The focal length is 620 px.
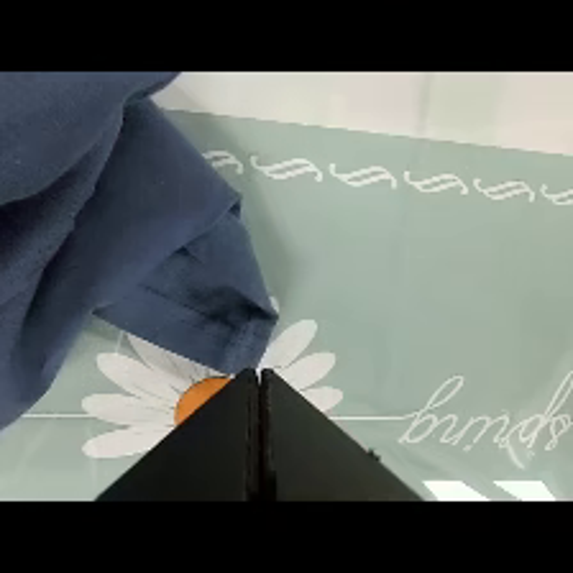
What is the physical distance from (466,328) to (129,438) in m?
0.169

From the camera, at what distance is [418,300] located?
0.292 metres

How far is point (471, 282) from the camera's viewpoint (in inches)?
11.66

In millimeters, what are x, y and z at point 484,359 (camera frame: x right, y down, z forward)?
(109, 32, 307)

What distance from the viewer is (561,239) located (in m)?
0.301

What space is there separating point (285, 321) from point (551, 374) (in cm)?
14.7

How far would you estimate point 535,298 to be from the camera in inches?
12.05

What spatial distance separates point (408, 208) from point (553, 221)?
3.03 inches

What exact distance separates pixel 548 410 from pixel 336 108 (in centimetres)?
19.3

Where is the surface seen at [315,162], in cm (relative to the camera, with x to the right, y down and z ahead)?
(2.1, -5.8, 26.6)

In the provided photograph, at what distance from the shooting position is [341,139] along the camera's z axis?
26.6 centimetres

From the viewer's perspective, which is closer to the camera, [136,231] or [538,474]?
[136,231]

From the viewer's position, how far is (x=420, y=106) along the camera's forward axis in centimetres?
27.0

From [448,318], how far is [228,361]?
0.110 meters

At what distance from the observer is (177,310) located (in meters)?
0.264

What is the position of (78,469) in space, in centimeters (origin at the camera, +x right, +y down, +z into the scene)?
(-8.5, 7.8, 27.6)

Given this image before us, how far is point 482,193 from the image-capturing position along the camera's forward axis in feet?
0.939

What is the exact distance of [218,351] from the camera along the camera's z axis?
271 mm

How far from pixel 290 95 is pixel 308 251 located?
0.220ft
